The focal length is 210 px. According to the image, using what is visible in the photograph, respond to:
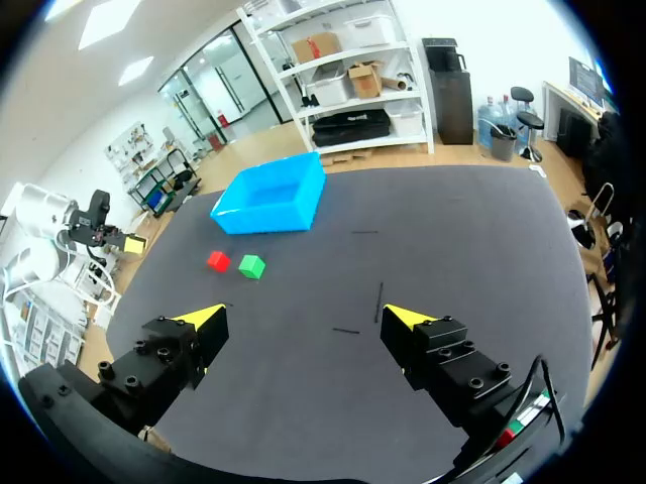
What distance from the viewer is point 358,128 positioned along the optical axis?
165.8 cm

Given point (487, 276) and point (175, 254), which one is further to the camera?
point (175, 254)

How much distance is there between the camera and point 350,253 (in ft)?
1.075

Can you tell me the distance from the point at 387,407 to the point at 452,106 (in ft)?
6.400

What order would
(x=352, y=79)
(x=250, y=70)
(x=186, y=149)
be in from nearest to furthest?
(x=352, y=79) → (x=250, y=70) → (x=186, y=149)

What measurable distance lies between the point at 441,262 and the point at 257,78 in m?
3.908

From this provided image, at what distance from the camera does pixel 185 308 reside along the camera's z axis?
0.381 meters

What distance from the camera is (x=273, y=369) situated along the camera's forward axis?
0.245 metres

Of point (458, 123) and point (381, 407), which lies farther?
point (458, 123)

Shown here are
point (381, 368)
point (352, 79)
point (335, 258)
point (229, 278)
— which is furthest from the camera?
point (352, 79)

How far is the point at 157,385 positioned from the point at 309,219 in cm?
36.3

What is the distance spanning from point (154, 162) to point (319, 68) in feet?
12.806

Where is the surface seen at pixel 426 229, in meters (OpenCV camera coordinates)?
(0.178, -0.010, 0.300)

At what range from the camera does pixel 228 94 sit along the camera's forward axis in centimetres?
317.0

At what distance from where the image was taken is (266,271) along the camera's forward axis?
1.210ft

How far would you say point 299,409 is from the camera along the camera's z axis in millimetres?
196

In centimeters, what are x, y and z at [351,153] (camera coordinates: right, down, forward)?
(36.3, -74.9, 183.3)

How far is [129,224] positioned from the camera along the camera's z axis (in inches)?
119.44

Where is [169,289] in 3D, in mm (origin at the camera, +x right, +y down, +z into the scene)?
(-360, 137, 440)

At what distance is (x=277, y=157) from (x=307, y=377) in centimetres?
248.8

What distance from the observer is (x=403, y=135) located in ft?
5.055

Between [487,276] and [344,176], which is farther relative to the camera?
[344,176]

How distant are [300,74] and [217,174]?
1.908 meters
